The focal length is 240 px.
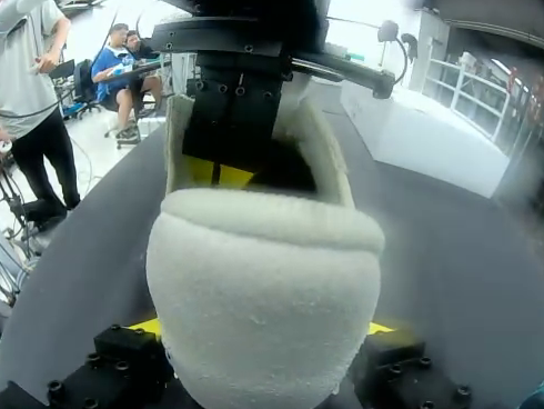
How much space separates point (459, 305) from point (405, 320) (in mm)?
71

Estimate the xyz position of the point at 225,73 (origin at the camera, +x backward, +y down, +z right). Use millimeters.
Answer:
(-108, -69, -23)

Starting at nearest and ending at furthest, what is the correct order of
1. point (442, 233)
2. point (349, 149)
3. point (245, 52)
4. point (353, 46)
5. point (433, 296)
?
point (245, 52) < point (433, 296) < point (442, 233) < point (349, 149) < point (353, 46)

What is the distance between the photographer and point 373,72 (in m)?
0.093

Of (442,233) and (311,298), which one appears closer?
(311,298)

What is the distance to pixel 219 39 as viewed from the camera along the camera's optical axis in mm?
95

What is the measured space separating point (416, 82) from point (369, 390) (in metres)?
5.036

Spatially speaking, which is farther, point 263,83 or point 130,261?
point 130,261

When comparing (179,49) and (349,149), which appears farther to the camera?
(349,149)

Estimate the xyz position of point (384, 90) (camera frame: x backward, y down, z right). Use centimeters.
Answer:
(-9.5, -5.6, 5.4)

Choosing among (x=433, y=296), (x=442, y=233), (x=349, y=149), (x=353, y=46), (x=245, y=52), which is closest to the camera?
(x=245, y=52)

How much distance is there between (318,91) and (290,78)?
69.7 centimetres

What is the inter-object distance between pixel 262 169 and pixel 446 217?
267mm

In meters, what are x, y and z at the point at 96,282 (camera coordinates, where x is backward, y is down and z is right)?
(-0.136, 0.057, -0.137)

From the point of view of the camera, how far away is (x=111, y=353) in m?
0.053

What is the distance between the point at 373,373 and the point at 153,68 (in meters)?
2.337

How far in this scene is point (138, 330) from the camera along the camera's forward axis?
0.069m

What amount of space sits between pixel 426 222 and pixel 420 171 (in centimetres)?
13.8

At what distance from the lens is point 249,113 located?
113 millimetres

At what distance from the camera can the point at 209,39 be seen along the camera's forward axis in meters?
0.096

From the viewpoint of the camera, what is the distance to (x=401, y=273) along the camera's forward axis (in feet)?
0.566

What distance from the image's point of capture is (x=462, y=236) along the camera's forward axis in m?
0.221

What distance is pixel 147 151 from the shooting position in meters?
0.298
